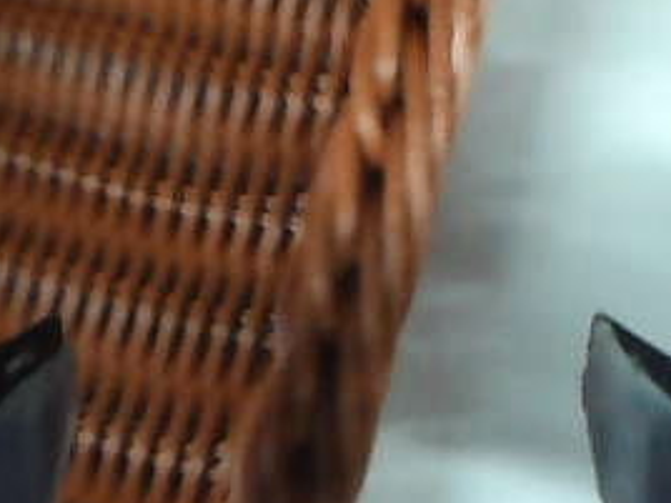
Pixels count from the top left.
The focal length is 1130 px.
Question: For this image, determine the depth of the spot at pixel x=549, y=248. [cm] Round it.
Answer: Around 20 cm

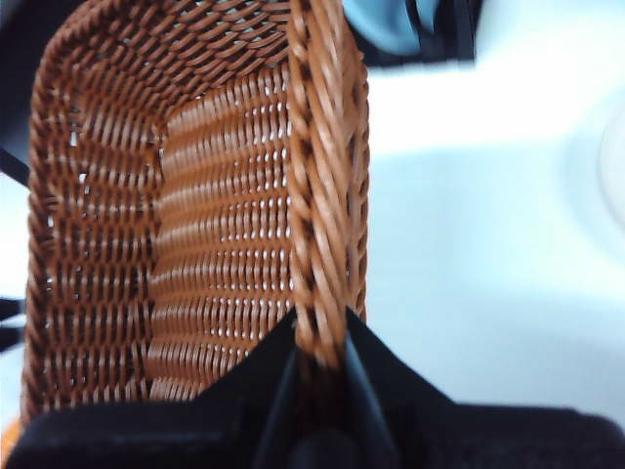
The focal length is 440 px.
Question: For this image, determine the depth of the spot at pixel x=313, y=161. [cm] Round it.
Answer: Around 11 cm

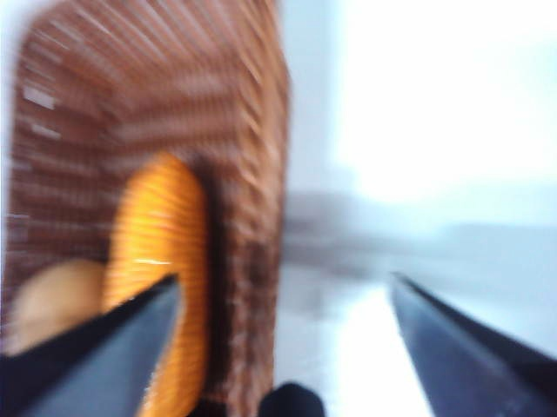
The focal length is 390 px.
Question: For this image, determine the depth of the spot at pixel x=127, y=116. [cm] Round it.
Answer: Around 26 cm

